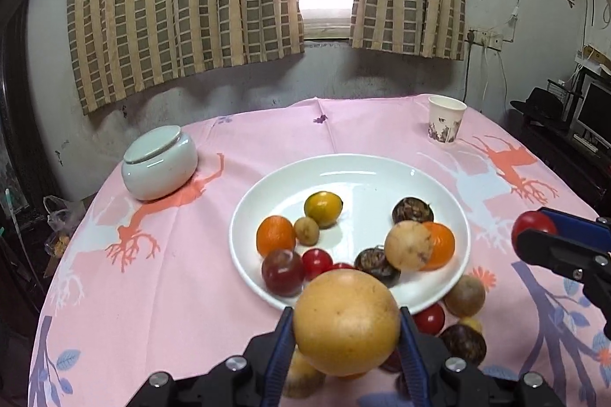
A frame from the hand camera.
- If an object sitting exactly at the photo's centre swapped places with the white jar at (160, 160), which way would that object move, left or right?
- left
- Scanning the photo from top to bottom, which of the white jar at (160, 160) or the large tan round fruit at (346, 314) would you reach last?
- the large tan round fruit
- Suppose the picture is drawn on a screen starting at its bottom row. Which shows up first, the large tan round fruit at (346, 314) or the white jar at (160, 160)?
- the large tan round fruit
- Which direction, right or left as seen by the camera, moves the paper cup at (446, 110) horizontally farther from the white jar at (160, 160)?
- right
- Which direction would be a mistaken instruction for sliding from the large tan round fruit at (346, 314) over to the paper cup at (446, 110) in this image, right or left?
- left
